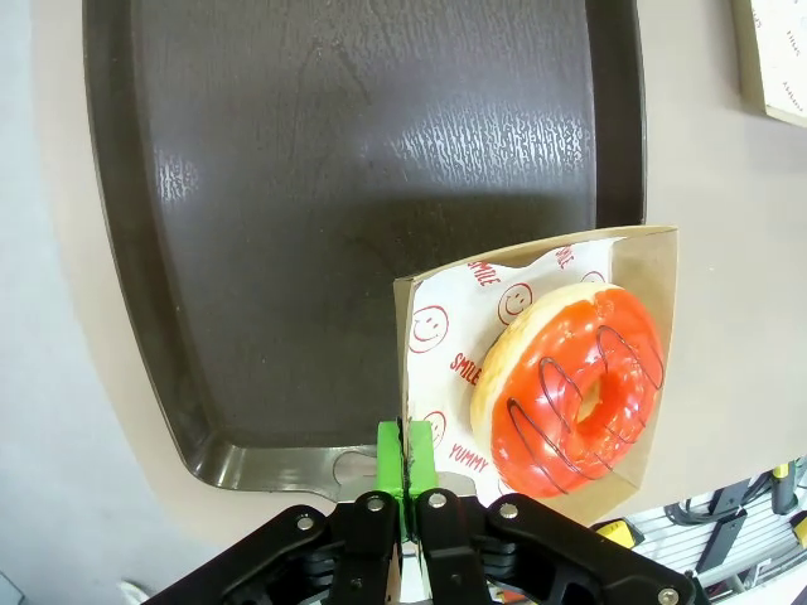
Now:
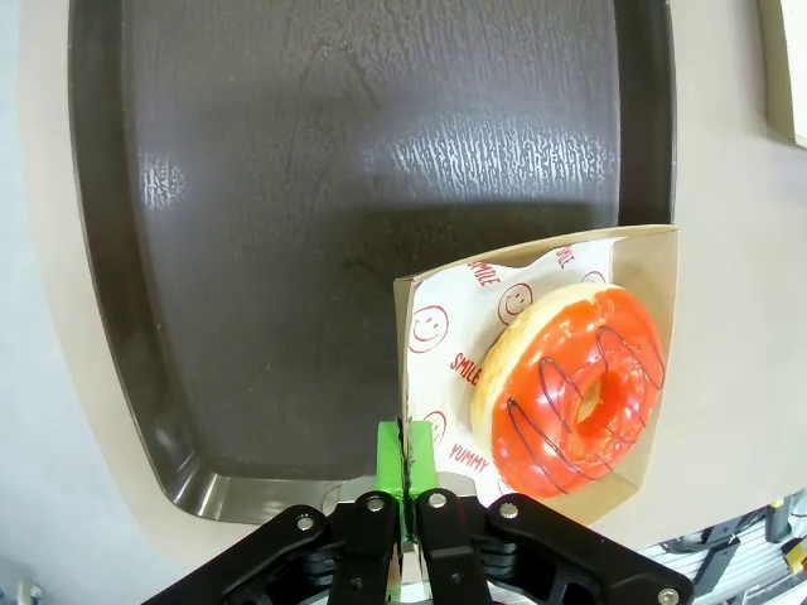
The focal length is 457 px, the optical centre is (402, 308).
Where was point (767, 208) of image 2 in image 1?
[745, 178]
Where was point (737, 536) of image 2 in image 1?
[743, 508]
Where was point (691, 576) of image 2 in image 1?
[699, 550]
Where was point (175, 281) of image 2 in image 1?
[192, 265]
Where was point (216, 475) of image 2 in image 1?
[233, 447]
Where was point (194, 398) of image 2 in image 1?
[212, 374]
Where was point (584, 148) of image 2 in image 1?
[560, 127]
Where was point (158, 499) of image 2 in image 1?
[179, 473]
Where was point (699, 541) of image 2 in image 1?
[706, 512]
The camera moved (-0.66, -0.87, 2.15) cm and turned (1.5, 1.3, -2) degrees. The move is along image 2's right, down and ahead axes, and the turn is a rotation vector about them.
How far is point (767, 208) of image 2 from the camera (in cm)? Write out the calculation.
Same point in image 1: (745, 178)
Lens distortion: too large to triangulate
Depth ≈ 21.4 cm
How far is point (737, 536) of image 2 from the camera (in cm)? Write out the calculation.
Same point in image 1: (743, 508)
Lens distortion: too large to triangulate
Depth ≈ 53.5 cm
